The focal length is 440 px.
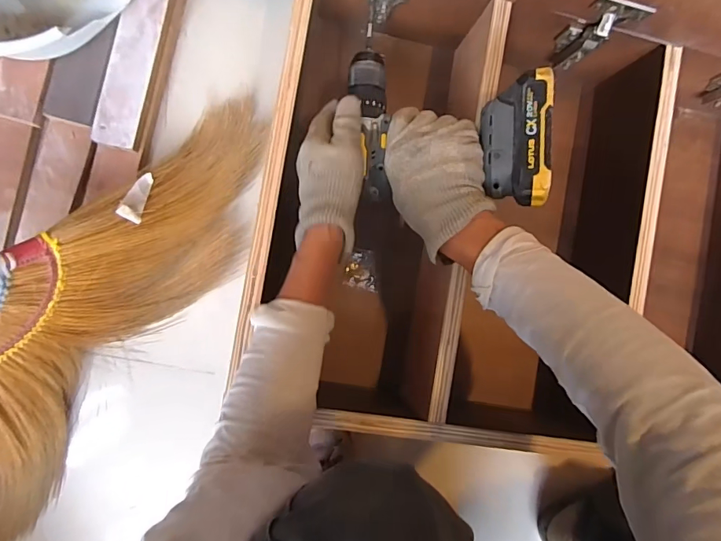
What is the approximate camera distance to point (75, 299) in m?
0.485

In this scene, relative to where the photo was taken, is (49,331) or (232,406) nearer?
(232,406)

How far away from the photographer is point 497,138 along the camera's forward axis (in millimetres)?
410

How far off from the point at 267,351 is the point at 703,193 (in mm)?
670

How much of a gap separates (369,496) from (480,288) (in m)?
0.208

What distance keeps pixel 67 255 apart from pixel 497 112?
17.77 inches

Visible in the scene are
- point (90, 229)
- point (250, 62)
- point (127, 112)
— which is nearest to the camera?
point (90, 229)

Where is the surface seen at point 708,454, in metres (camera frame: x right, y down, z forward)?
(0.193, 0.102, 0.246)

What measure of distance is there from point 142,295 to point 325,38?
40.1 cm

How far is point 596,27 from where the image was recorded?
1.633 feet

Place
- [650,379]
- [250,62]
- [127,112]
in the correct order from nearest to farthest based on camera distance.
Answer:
[650,379], [127,112], [250,62]

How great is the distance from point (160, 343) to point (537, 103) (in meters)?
0.510

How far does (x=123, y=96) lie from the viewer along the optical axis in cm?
52.3

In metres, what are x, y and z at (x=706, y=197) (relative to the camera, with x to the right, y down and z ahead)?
(0.507, -0.107, 0.651)

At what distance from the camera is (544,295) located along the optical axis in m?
0.330

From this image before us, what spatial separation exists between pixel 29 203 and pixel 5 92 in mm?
125

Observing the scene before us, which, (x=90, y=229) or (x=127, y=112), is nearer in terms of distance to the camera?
(x=90, y=229)

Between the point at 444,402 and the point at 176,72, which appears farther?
the point at 176,72

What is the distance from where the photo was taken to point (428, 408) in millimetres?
466

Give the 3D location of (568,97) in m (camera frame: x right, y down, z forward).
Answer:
(0.286, -0.236, 0.609)

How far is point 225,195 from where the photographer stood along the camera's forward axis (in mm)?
560

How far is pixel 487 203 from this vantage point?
0.390 metres

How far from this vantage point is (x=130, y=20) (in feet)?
1.711
